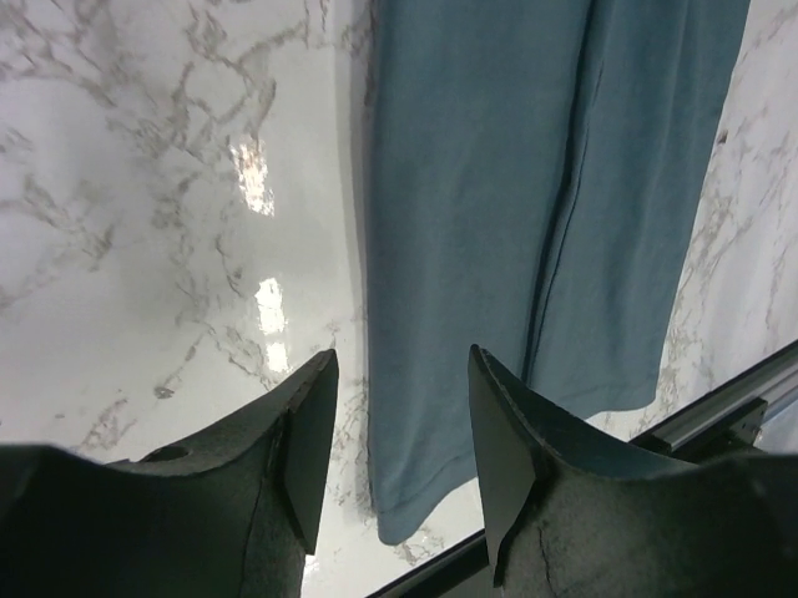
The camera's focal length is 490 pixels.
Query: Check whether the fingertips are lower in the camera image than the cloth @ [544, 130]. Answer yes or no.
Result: Yes
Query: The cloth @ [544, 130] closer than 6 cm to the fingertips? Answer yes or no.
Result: No
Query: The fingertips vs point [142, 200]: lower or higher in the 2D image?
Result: Lower
